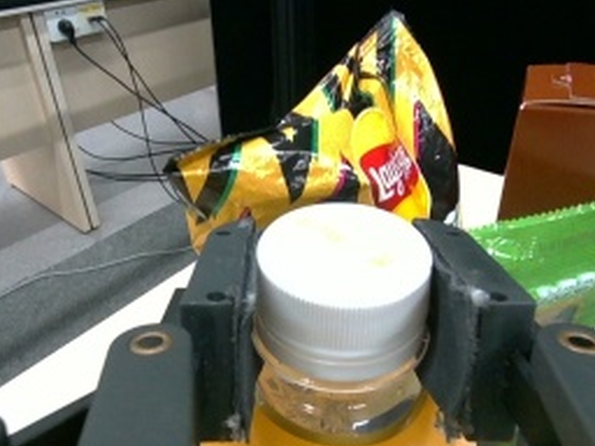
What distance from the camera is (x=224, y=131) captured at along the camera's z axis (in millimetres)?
1412

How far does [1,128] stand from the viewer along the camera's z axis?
127.1 cm

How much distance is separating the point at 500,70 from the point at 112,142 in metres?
1.555

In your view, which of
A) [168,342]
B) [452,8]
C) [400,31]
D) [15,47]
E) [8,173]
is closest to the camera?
[168,342]

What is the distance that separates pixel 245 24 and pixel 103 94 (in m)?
0.478

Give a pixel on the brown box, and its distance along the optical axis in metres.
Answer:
[579,128], 0.192 metres

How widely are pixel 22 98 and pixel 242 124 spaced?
0.572 meters

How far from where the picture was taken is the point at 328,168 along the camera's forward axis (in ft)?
0.622

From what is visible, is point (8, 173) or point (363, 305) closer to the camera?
point (363, 305)

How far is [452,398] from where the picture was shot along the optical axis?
0.080m

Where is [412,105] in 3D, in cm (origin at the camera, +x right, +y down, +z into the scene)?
(5.8, -5.9, 25.6)

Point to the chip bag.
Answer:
[347,142]

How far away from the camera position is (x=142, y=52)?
4.888ft

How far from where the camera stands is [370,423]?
88mm

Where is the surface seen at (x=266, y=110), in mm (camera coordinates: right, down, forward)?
(-89, -318, 1429)

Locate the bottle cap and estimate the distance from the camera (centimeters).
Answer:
(342, 277), 8.3 centimeters

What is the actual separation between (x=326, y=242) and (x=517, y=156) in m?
0.147

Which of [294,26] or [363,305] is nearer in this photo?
[363,305]

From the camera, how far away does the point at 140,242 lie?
1.538m

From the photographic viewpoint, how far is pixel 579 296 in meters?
0.198

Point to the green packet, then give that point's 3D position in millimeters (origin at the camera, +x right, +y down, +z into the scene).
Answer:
(568, 259), at (104, 14, 193)
